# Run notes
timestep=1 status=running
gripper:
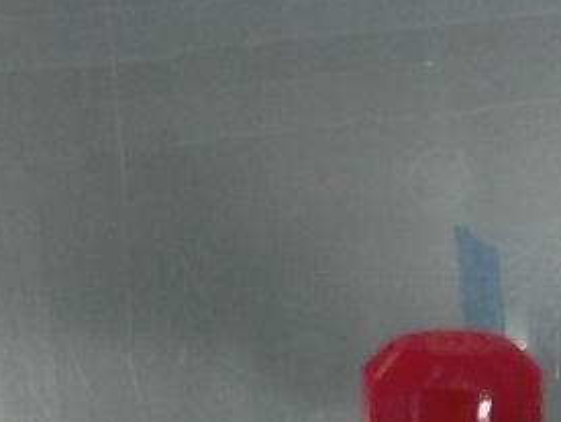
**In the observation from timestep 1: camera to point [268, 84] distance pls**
8.5 inches

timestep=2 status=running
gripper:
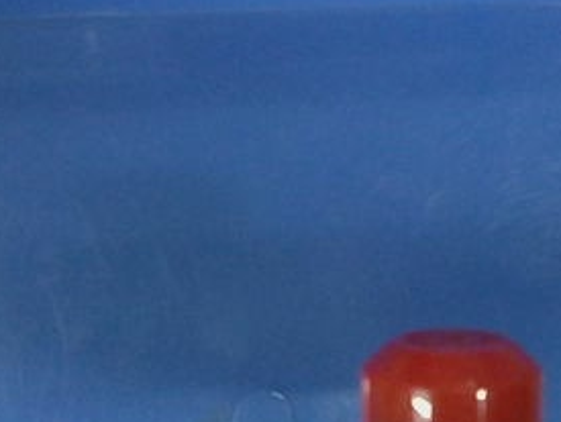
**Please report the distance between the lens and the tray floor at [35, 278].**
10.0 inches

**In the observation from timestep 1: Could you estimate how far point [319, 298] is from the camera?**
8.7 inches

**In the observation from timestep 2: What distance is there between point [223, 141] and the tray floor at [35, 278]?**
2.4 inches

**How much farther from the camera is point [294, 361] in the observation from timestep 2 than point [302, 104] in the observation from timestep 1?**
1.4 inches

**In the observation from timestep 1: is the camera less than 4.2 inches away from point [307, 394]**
no

